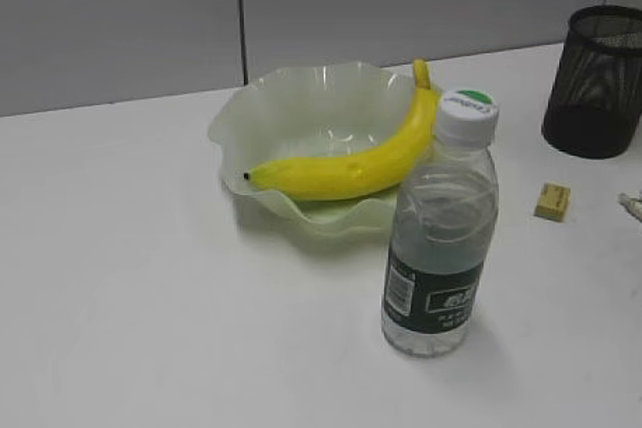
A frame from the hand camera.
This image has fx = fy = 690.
Planning a pinch grasp on the bottle: how wide is it, in cm?
5.6
Edge to edge, how wide is the white cap, in cm?
2.9
Which one's nearer, the yellow eraser at [552, 197] or the white cap?
white cap
How far is the bottle from me, looking through this camera, in cm?
37.3
